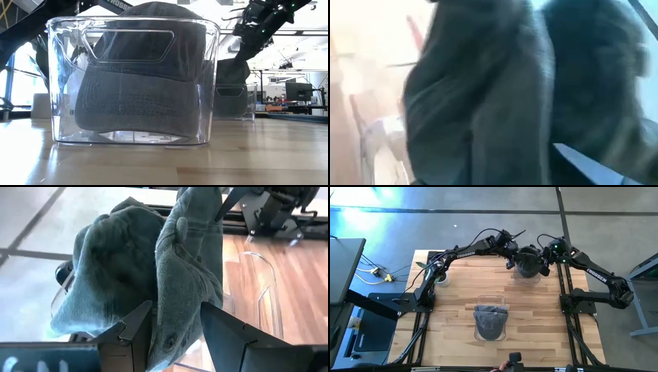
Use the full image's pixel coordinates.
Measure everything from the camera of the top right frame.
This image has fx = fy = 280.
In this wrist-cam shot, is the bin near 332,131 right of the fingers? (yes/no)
no

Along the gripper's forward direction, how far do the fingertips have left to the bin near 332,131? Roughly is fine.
about 16 cm

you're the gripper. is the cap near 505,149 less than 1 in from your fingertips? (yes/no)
yes

